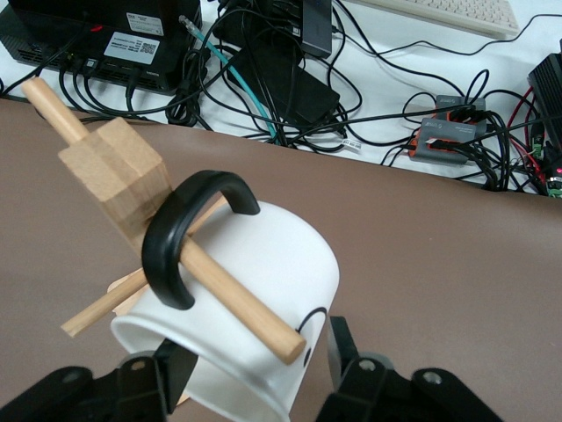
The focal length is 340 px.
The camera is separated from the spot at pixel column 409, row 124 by 60.1 cm.
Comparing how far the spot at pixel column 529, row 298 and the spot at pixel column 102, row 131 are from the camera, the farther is the spot at pixel column 529, row 298.
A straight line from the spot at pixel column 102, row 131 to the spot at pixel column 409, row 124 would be 57.5 cm long.
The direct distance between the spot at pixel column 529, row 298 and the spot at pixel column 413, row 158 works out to 27.1 cm.
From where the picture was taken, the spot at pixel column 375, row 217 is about 51.0 cm away.
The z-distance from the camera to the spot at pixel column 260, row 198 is 49.5 cm.
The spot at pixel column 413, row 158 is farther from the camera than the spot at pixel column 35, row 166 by 10.6 cm.
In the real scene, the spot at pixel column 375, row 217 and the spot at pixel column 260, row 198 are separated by 17.4 cm, point to point.
